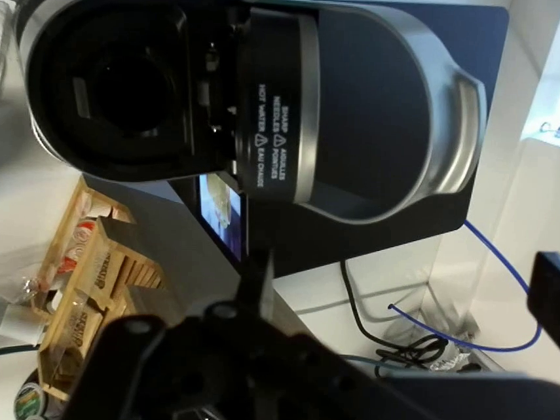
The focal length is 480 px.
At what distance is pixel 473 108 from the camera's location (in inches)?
9.45

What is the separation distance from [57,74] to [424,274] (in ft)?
2.896

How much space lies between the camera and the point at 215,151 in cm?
35.1

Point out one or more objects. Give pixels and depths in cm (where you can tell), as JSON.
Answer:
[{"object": "coffee maker", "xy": [140, 38], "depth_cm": 30.2}, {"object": "blue cable", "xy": [504, 261]}]

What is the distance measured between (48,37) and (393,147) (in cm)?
20.4

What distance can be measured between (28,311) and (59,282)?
0.066m

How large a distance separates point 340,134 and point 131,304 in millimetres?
202

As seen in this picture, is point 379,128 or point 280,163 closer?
point 280,163

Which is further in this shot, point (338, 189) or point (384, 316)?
point (384, 316)

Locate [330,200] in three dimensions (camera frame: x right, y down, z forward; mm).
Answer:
(33, -6, 312)

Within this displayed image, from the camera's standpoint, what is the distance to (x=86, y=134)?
1.017ft

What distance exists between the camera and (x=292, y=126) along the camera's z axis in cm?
23.7

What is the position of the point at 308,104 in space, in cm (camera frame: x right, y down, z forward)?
(1.4, -5.2, 23.6)

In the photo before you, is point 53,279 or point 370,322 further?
point 370,322

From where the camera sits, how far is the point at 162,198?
2.186 ft

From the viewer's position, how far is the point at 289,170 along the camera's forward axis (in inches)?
9.80

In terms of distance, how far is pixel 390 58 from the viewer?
25.6cm

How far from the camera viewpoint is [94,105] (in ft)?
0.998
